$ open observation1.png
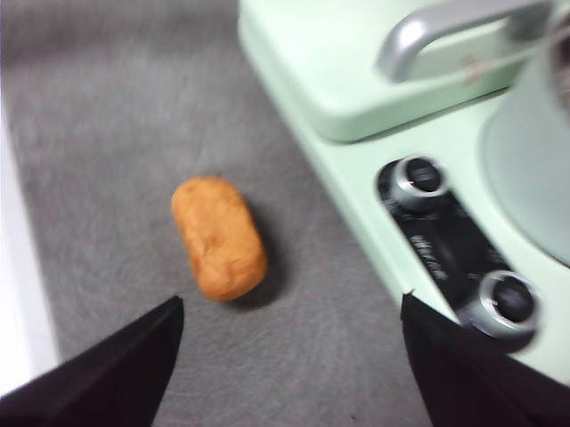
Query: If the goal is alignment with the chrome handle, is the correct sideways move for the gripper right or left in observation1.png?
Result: Right.
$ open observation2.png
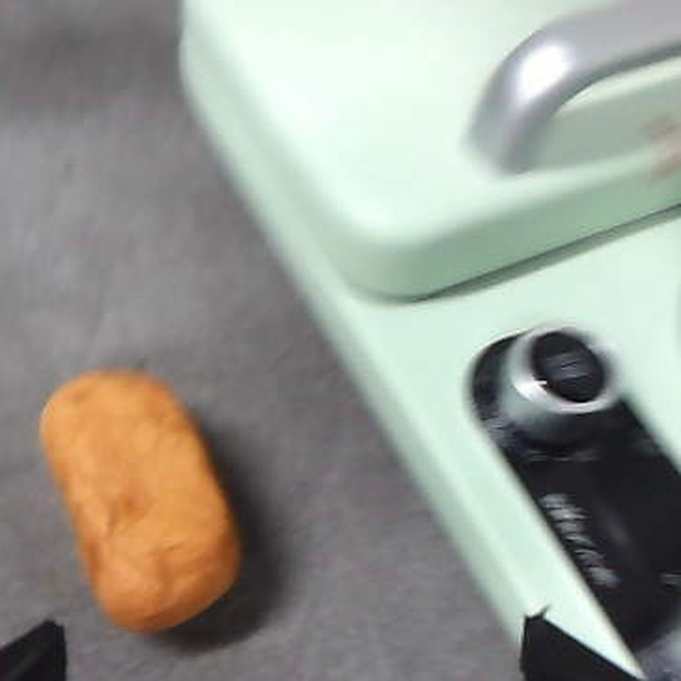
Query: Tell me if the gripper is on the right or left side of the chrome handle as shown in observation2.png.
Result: Left.
